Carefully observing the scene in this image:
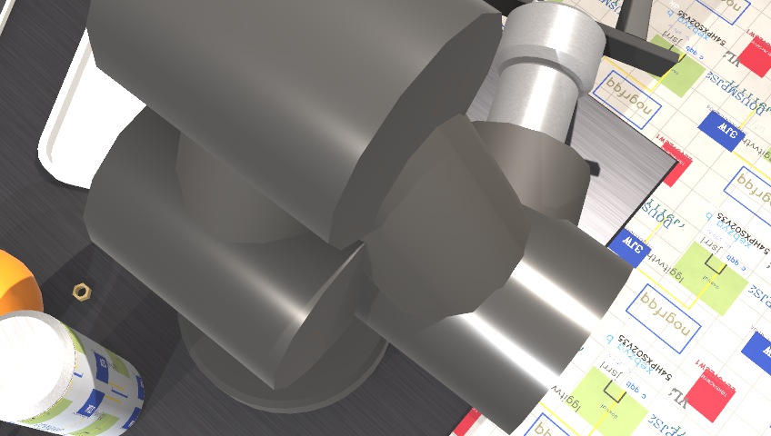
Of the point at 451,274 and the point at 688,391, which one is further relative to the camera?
the point at 688,391

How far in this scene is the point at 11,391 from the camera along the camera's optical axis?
0.407m

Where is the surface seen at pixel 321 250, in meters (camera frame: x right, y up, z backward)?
(-0.025, -0.013, -0.343)

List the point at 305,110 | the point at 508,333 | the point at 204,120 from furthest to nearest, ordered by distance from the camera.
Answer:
the point at 508,333
the point at 204,120
the point at 305,110

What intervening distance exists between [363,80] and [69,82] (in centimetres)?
39.6

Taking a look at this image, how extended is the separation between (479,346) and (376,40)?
0.168m

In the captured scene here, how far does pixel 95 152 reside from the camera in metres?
0.588

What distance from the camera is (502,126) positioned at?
1.371 feet

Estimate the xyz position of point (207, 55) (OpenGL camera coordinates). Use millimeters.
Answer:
(-56, 51, -276)

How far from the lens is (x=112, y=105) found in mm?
599

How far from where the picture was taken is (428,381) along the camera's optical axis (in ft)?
1.778

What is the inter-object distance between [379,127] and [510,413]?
18.2 cm

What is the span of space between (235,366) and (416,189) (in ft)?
0.753

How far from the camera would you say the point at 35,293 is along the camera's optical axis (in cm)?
51.8

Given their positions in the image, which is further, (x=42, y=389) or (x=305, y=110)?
(x=42, y=389)

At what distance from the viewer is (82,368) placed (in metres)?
0.426

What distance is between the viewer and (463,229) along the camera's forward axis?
0.350 metres

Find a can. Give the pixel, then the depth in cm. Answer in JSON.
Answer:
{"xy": [64, 379], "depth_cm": 41.1}
